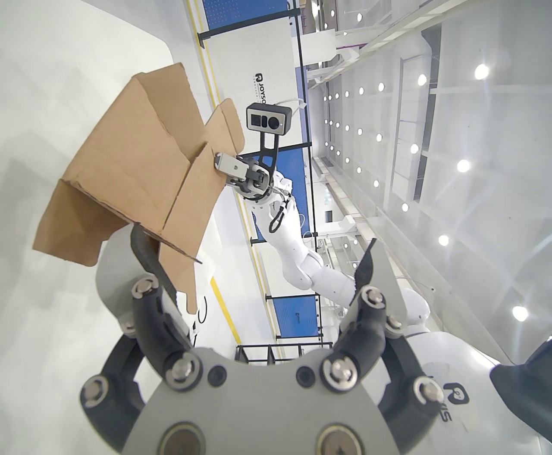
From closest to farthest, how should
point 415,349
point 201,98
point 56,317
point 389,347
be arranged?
point 389,347
point 56,317
point 415,349
point 201,98

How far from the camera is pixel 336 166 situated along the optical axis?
701.8 cm

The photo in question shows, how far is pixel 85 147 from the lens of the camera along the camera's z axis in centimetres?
10.2

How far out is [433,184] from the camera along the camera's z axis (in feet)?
12.52

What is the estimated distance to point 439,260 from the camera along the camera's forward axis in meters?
3.82

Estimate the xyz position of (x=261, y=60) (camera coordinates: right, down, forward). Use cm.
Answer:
(-2.3, -203.3, 239.2)

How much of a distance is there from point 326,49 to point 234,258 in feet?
15.01

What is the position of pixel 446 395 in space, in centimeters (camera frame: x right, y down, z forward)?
(26.6, 24.0, 27.3)

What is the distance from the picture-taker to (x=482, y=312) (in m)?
3.01

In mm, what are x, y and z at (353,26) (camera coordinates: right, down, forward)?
(1929, -4385, 4117)

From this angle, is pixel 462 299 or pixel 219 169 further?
pixel 462 299

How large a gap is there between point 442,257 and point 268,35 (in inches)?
180.07

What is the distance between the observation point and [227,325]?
2.18 meters

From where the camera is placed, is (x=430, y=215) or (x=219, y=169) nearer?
(x=219, y=169)

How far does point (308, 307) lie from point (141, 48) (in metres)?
4.19

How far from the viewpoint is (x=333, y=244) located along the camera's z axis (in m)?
6.06

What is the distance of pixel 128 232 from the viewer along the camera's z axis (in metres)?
0.10

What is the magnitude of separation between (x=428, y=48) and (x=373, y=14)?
1.45m

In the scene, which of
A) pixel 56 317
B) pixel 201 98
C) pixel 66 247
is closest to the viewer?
pixel 66 247

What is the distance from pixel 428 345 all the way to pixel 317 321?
4082mm

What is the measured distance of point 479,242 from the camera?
10.031 feet

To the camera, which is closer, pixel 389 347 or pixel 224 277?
pixel 389 347

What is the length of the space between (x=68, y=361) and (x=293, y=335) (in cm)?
454.0
